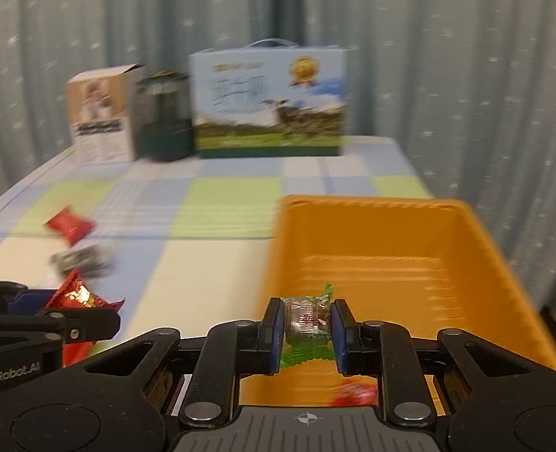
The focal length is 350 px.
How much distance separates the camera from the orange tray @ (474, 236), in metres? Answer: 0.322 metres
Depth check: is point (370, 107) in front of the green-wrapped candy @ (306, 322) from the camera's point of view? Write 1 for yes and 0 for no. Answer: 0
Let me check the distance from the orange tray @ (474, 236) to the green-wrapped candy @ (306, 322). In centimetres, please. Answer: 26.7 centimetres
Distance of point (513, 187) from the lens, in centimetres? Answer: 94.6 centimetres
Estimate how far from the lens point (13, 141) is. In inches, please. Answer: 35.1 inches
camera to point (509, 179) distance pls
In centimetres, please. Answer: 94.0 centimetres
